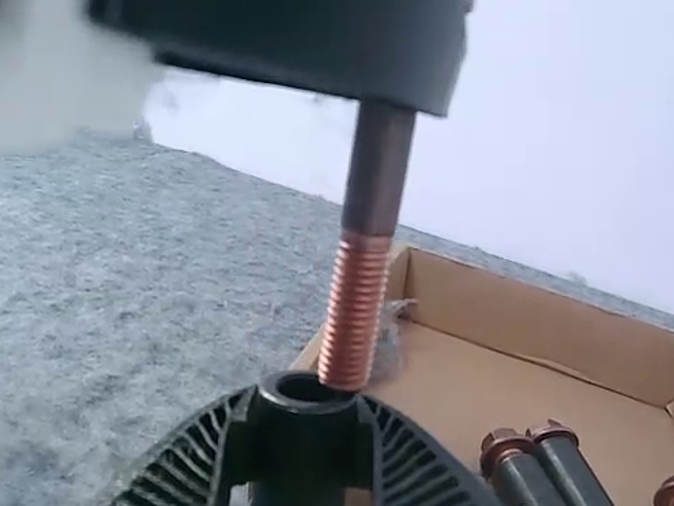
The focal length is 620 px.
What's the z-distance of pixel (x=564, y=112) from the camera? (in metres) 0.410
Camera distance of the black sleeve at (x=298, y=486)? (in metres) 0.112
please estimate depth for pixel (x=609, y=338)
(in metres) 0.305
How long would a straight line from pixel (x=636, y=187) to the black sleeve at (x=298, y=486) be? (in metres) 0.369
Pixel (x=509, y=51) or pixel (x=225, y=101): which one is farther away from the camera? pixel (x=225, y=101)
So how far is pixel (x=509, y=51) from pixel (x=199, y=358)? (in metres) 0.283
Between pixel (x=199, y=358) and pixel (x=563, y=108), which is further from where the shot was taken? pixel (x=563, y=108)
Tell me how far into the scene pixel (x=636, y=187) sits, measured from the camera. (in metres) 0.409
